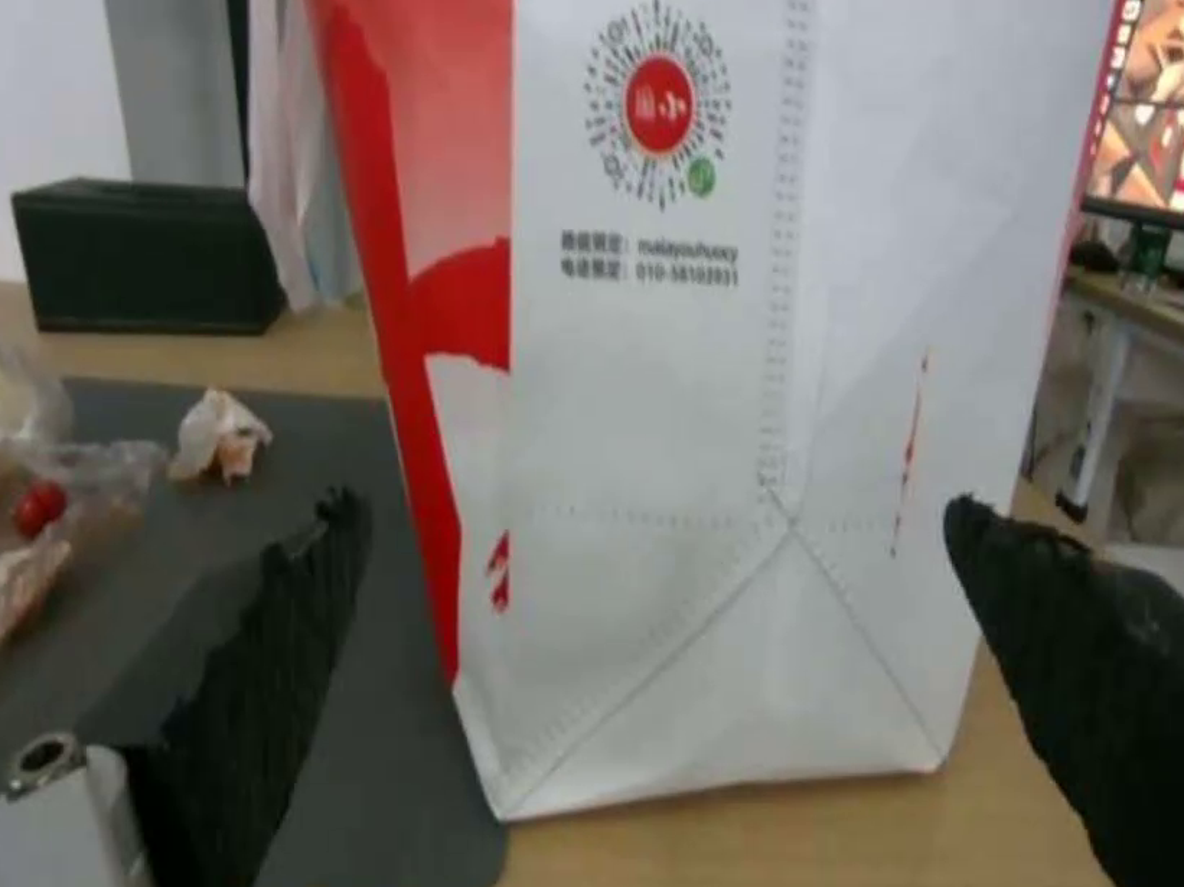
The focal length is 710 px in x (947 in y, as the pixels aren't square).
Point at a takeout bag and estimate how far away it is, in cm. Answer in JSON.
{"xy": [721, 433], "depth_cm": 23.7}
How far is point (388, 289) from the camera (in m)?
0.251
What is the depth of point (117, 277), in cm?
65.5
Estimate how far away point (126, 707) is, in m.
0.073
